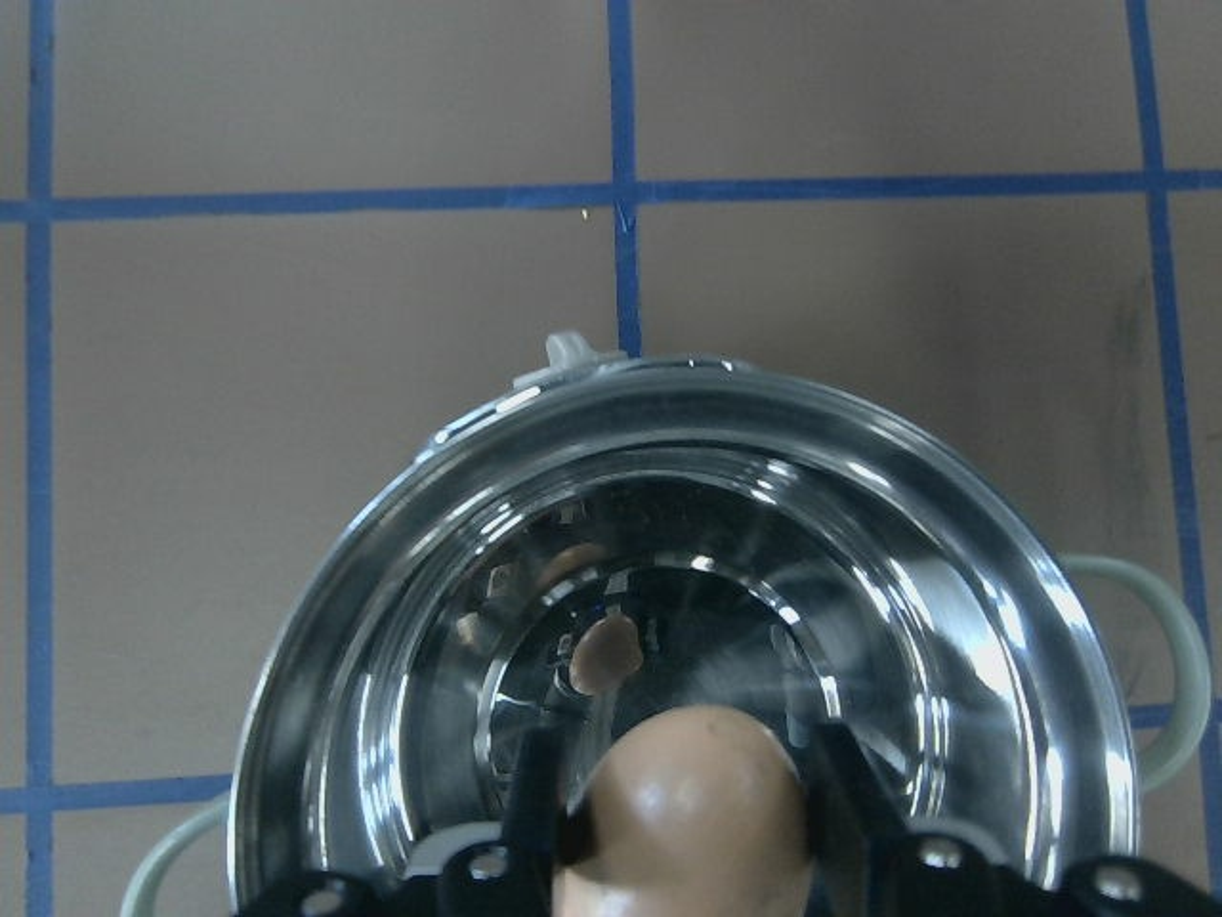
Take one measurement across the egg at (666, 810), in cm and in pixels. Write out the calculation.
True size ≈ 4.0 cm
Opposite edges: (575, 810), (804, 810)
Apparent size = 804 − 575 = 229 px
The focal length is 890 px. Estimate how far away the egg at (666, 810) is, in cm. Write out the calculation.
Distance from the camera = focal length × true size / apparent size = 890 × 4.0 / 229 = 15.5 cm
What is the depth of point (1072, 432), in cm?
40.7
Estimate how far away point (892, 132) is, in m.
0.416
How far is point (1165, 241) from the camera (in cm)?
41.9
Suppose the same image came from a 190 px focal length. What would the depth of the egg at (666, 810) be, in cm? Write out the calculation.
Distance from the camera = focal length × true size / apparent size = 190 × 4.0 / 229 = 3.3 cm
